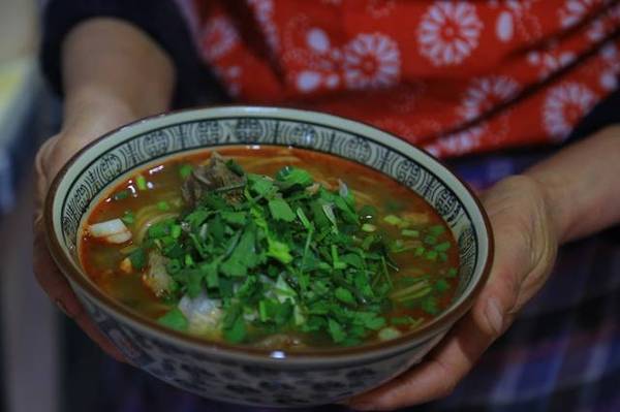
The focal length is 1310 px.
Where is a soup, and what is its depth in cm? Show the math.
Location: (272, 249)
Endpoints: (83, 233), (455, 264)
Apparent span = sqrt((455 - 83)^2 + (264 - 233)^2) = 373 px
True span: about 17.5 cm
Depth = focal length * true span / apparent span = 1310 * 17.5 / 373 = 61.5 cm
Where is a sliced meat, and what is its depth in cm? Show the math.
Location: (213, 182)
Endpoints: (181, 187), (244, 176)
Apparent span = sqrt((244 - 181)^2 + (187 - 176)^2) = 64 px
True span: about 3.2 cm
Depth = focal length * true span / apparent span = 1310 * 3.2 / 64 = 65.5 cm
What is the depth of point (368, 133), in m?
0.69
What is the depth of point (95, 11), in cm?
83.3
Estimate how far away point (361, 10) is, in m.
0.77
